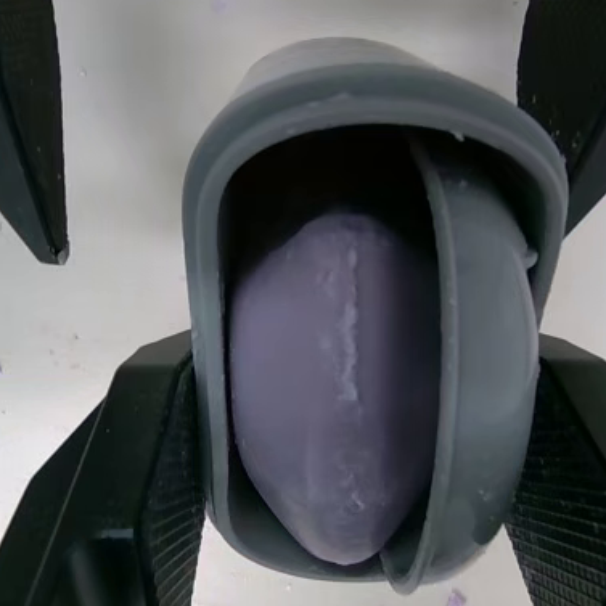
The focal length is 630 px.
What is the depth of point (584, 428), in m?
0.063
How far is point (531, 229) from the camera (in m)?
0.072
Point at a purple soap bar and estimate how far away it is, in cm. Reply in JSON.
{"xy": [336, 338], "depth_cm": 6.0}
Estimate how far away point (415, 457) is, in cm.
6.3
